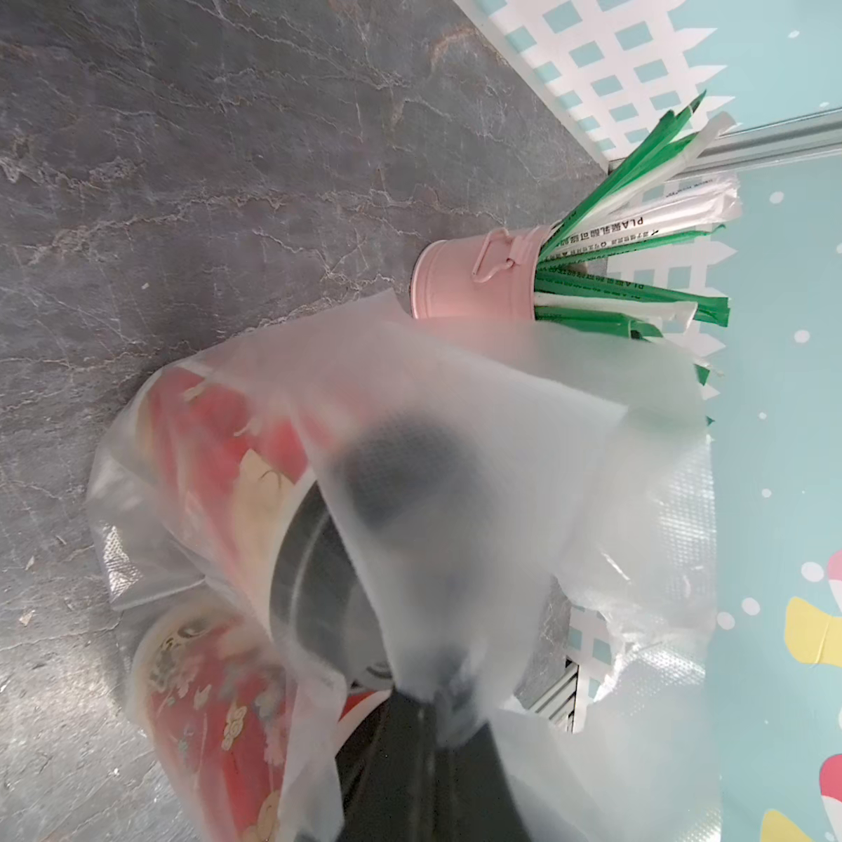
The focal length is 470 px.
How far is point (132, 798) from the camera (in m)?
0.262
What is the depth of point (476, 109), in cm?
43.1
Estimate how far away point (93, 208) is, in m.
0.223
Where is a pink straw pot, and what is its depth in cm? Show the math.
Pixel: (475, 273)
Opposite edges: (480, 316), (482, 235)
Span in the image = sqrt((482 - 480)**2 + (316 - 235)**2) = 81 px
Real span ~ 5.9 cm
Distance from the camera = focal length * real span / span in the image = 470 * 5.9 / 81 = 34.2 cm
